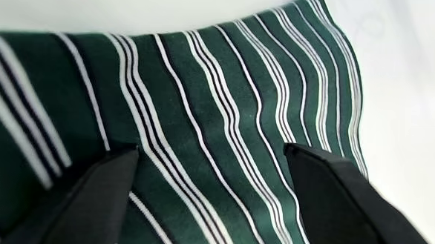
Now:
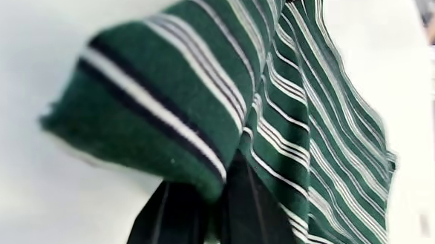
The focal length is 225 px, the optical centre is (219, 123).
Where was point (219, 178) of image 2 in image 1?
moved
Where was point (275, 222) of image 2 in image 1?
on the gripper
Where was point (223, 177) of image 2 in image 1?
moved
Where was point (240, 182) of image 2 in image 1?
on the gripper
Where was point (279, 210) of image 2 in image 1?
on the gripper
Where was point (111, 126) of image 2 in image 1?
moved
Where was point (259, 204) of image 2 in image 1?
on the gripper
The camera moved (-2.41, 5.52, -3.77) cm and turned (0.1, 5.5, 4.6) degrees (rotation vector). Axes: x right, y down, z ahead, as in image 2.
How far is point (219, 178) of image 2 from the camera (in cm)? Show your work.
Same point in image 1: it moved, so can't triangulate
Depth by eye ≈ 6.7 cm
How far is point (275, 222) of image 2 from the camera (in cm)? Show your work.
Same point in image 1: it moves with the camera, so can't triangulate
Depth by eye ≈ 6.1 cm
